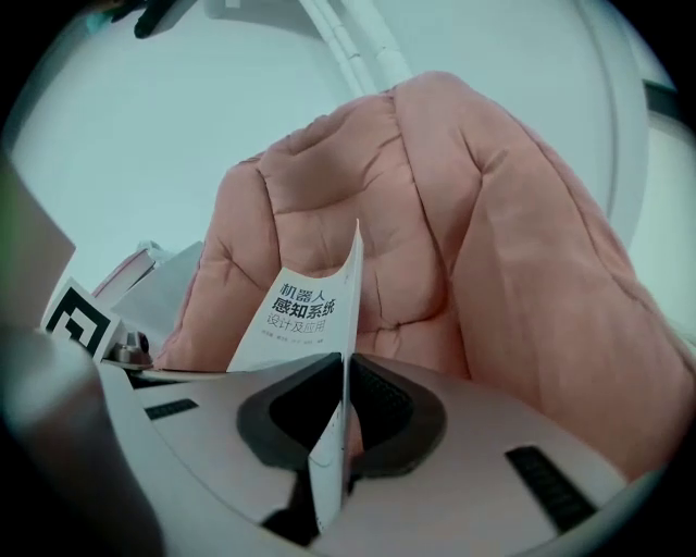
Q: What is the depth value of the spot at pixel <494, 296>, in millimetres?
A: 120 millimetres
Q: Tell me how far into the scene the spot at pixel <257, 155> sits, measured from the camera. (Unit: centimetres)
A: 39 centimetres
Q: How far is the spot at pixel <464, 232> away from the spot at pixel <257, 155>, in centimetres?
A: 56 centimetres
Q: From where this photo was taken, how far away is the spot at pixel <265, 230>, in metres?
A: 0.37 metres
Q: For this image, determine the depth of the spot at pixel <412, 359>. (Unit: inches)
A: 9 inches
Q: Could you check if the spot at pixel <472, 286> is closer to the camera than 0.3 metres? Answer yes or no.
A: Yes
